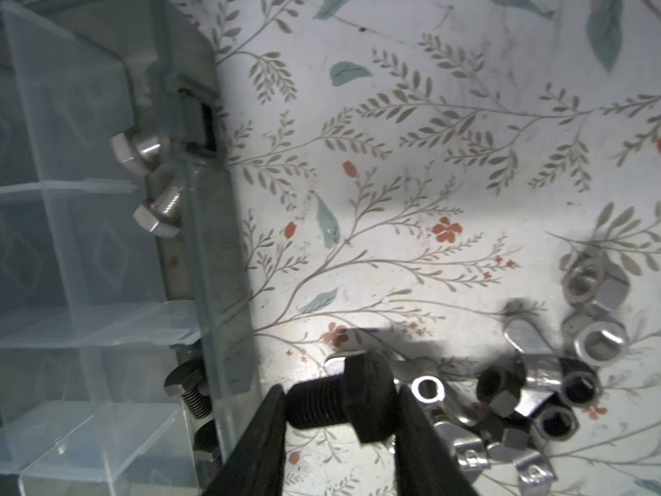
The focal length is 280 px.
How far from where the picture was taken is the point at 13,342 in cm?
15.3

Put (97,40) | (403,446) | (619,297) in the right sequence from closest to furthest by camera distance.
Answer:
1. (403,446)
2. (619,297)
3. (97,40)

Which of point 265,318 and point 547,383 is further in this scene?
point 265,318

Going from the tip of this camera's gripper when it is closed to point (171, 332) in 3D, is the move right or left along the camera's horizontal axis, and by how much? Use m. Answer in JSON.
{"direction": "left", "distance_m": 0.081}

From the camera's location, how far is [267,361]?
193mm

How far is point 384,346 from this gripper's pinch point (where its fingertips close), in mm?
85

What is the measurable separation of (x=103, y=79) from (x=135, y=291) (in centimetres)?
11.5

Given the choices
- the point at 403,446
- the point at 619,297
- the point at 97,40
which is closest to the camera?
the point at 403,446

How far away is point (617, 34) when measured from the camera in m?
0.124

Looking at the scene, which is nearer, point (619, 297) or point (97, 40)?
point (619, 297)

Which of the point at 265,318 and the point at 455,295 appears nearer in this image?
the point at 455,295

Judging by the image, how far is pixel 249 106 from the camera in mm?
166

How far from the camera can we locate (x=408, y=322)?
0.551 feet

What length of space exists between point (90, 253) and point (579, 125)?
257 millimetres

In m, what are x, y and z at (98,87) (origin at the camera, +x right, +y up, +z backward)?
(-0.128, 0.083, -0.158)

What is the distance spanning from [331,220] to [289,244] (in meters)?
0.031

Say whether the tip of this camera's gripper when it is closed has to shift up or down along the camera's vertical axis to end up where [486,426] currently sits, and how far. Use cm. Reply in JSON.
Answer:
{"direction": "down", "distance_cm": 4.5}

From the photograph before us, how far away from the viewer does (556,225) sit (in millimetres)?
143

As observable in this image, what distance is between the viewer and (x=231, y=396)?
0.510 feet

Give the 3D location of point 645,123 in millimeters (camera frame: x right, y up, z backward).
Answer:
(153, 56, -127)

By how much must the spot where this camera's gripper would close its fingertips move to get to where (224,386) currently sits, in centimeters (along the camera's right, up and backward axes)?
(-5.8, -1.9, -5.3)

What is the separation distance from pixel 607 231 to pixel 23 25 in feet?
0.956

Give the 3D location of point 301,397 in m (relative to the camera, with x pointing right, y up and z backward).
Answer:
(-0.009, -0.044, -0.089)

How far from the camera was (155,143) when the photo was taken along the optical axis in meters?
0.162

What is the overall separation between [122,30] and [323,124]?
0.361 ft

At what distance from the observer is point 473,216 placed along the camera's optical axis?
0.494ft

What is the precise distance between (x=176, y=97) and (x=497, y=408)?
213 millimetres
